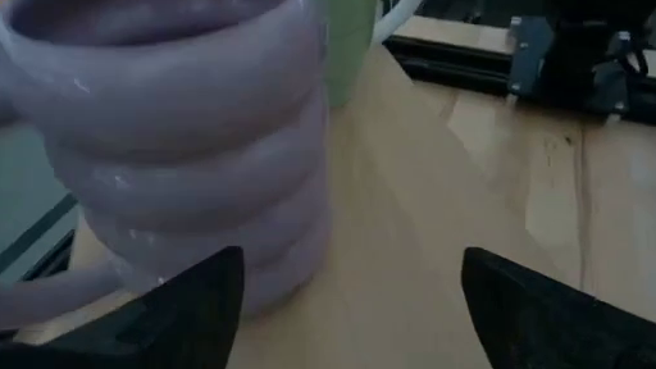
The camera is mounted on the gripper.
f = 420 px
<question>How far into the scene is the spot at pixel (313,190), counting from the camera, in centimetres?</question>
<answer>13.4 centimetres.</answer>
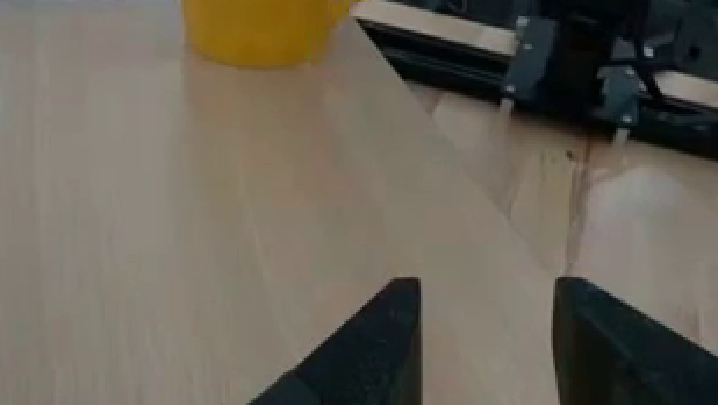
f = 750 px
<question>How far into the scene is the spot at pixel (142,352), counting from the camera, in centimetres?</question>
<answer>22.0 centimetres.</answer>
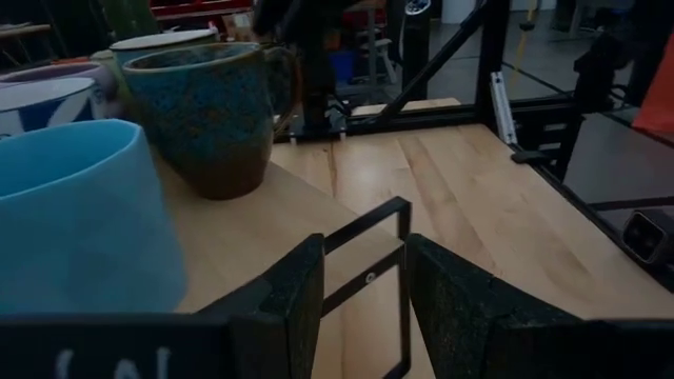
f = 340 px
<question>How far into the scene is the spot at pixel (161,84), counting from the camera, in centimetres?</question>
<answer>21.7 centimetres.</answer>
